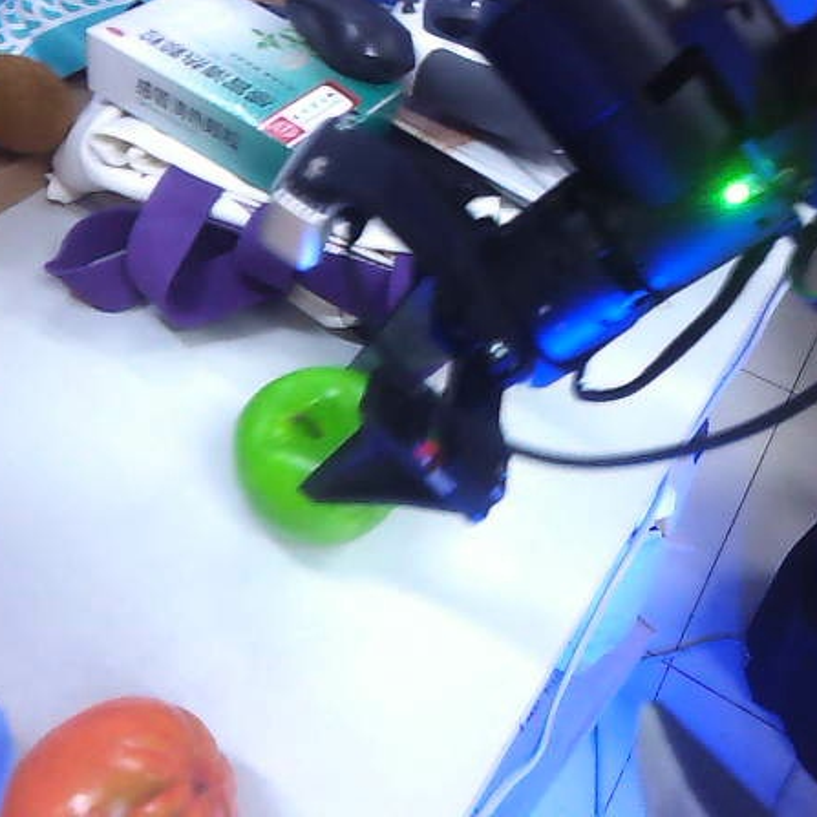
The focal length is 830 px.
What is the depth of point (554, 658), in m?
0.37
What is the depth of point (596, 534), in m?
0.41
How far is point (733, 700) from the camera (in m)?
1.13
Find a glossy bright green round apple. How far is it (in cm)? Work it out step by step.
Pixel: (304, 413)
Edge pixels: (292, 373), (323, 542)
Size in the image = √((323 − 292)² + (542 − 373)²) = 172 px
Physical size ≈ 7.7 cm
Depth = focal length × physical size / size in the image = 830 × 7.7 / 172 = 37.2 cm
